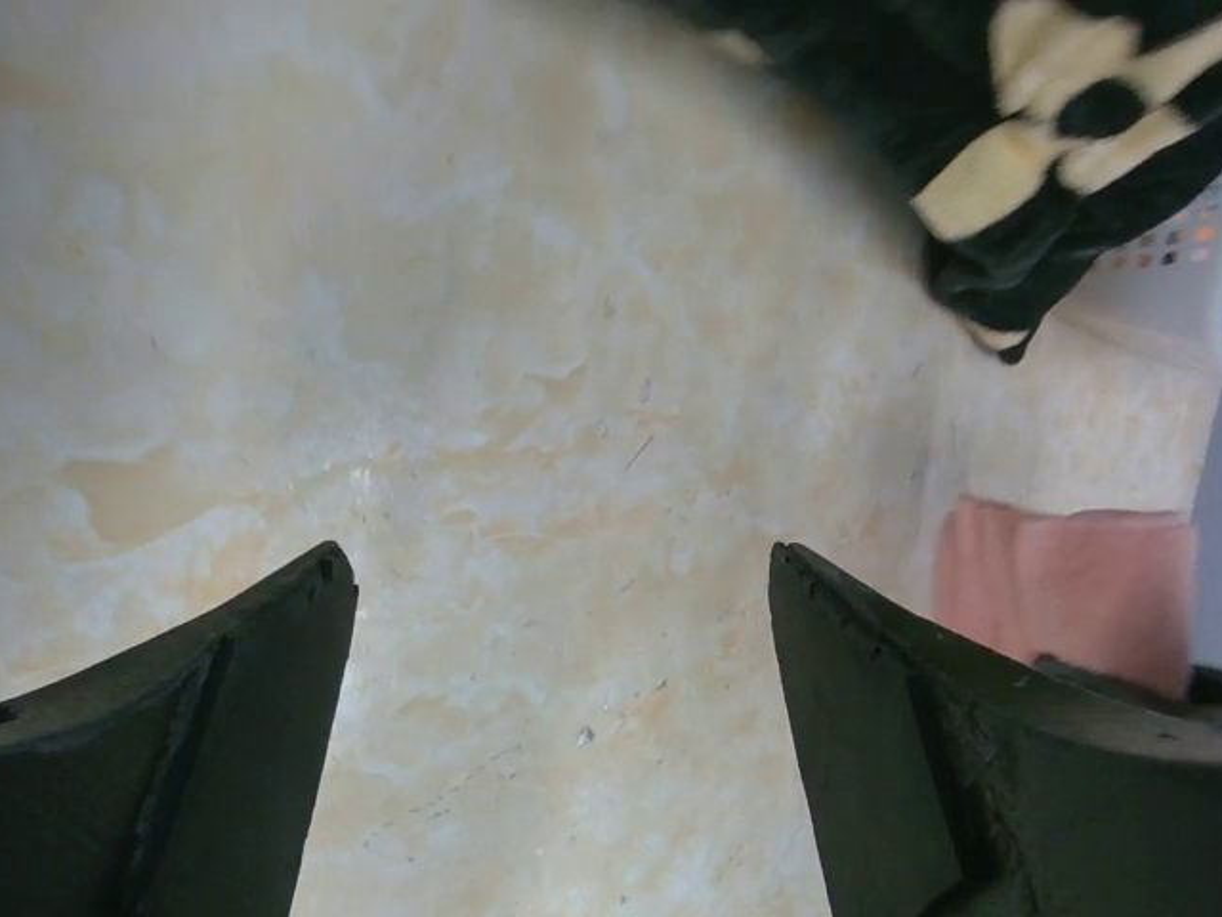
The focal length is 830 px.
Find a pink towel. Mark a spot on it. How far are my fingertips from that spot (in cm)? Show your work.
Where the fingertips would meet: at (559, 566), depth ≈ 14.9 cm
Pink towel: at (1066, 587), depth ≈ 35.6 cm
Forward = object depth − fingertip depth = 35.6 − 14.9 = 20.7 cm
Right of the fingertips ≈ 22.1 cm
Down from the fingertips ≈ 3.7 cm
Total distance = √(forward² + right² + down²) = √(20.7² + 22.1² + 3.7²) = 30.5 cm
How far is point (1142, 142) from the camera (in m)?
0.295
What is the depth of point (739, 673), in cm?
39.3
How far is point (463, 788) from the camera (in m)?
0.315
